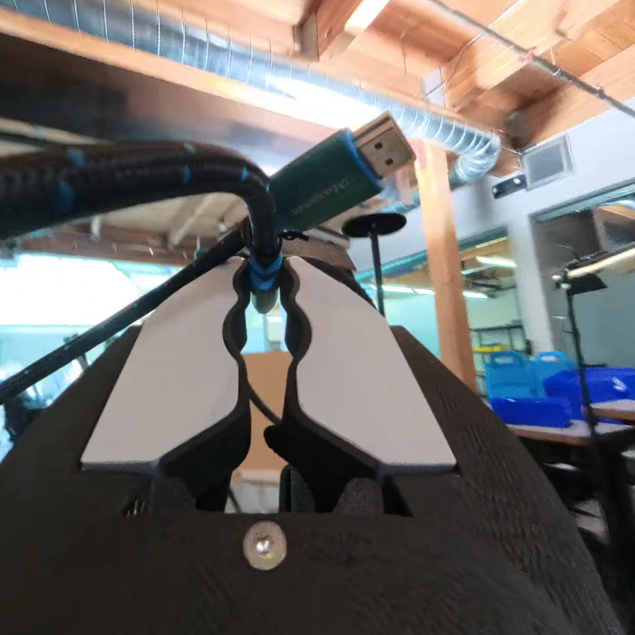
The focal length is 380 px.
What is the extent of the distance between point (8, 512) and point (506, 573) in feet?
0.232

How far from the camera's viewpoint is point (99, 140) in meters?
2.052

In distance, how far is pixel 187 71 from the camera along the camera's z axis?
208.4 centimetres

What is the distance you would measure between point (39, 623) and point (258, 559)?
0.026 m

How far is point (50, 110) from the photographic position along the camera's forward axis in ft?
6.108

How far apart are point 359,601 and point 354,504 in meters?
0.013

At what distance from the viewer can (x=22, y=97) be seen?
179.4 cm

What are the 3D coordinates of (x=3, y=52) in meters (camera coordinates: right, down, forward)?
(-1.732, -1.461, 1.723)

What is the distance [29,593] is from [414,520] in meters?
0.050

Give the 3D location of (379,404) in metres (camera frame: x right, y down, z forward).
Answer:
(0.011, 0.016, 0.078)

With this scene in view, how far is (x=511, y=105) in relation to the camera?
3768mm

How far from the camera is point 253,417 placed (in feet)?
2.290

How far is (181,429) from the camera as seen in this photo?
0.068 m

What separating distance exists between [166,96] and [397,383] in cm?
277.3

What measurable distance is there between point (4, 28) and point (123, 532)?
2.724 m

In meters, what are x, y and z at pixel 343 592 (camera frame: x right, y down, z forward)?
(0.002, 0.033, 0.050)

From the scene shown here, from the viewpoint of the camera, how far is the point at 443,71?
3.124m

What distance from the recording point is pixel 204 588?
0.048 metres
